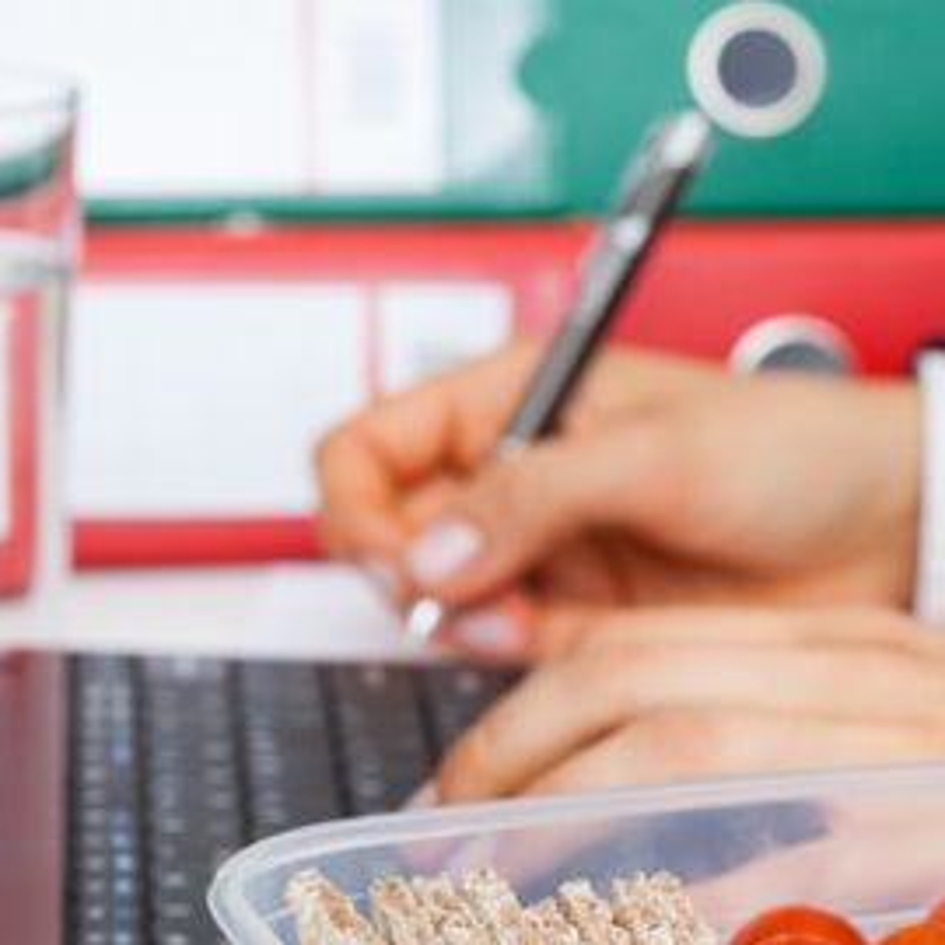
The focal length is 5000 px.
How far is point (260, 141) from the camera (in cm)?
133.6
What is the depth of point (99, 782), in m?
1.05
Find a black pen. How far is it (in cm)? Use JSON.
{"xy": [603, 288], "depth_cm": 124.8}
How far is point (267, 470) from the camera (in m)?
1.32
